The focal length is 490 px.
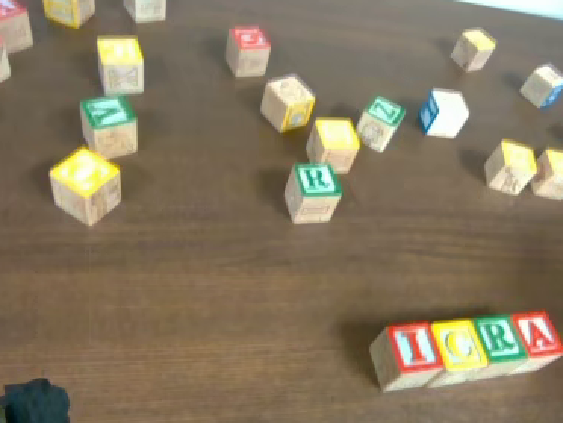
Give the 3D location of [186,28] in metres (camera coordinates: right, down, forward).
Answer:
(-0.091, -0.177, 0.488)

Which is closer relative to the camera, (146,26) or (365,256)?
(365,256)

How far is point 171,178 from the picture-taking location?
1.201 ft

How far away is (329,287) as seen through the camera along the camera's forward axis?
33.7 cm

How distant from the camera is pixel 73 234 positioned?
12.61 inches

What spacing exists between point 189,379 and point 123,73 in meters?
0.24

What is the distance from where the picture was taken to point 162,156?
0.38 meters

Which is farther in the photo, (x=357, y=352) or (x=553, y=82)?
(x=553, y=82)

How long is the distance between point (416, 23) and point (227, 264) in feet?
1.41

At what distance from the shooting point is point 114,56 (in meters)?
0.39

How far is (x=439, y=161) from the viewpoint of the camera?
446mm

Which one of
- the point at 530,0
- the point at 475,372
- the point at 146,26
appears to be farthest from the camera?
the point at 530,0

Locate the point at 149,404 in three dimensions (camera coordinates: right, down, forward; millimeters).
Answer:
(-71, 104, 266)

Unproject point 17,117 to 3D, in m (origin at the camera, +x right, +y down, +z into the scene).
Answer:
(-0.192, -0.068, 0.370)

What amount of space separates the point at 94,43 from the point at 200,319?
0.911 ft

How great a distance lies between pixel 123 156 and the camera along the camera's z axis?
14.52 inches

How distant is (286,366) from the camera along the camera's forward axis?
29.5cm

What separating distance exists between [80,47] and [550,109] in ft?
1.62

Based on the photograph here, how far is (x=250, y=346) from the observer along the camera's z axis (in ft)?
0.98

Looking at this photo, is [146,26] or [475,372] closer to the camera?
[475,372]

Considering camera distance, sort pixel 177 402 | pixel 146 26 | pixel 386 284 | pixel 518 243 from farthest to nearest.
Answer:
1. pixel 146 26
2. pixel 518 243
3. pixel 386 284
4. pixel 177 402

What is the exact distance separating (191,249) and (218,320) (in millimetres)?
54

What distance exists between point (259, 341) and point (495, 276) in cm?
19.7
